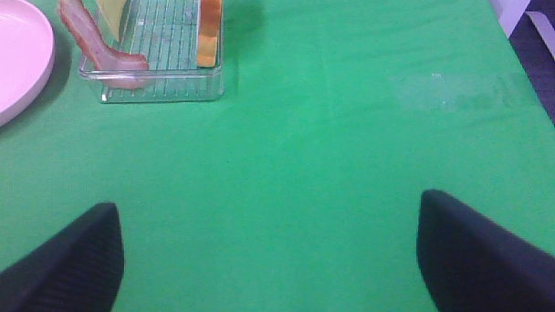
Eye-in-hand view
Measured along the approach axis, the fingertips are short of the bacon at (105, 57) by 33.8 cm.
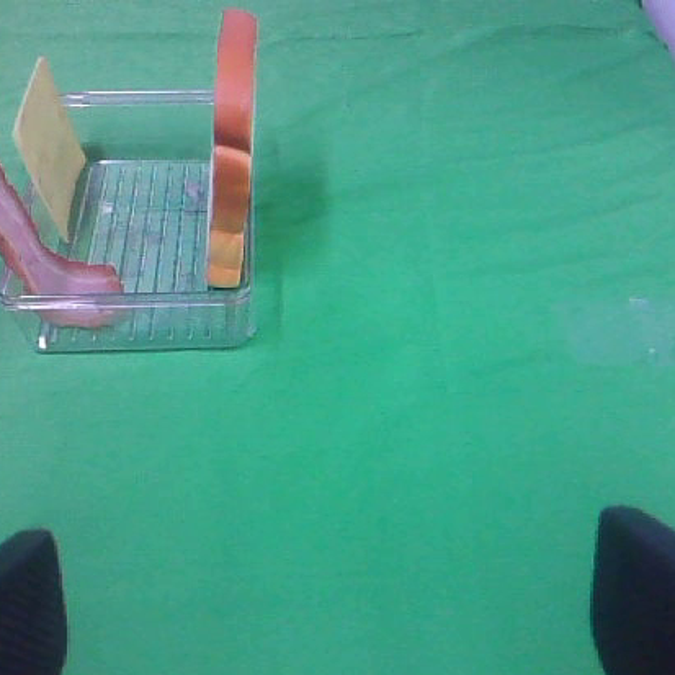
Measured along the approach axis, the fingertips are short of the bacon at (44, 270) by 34.0 cm.
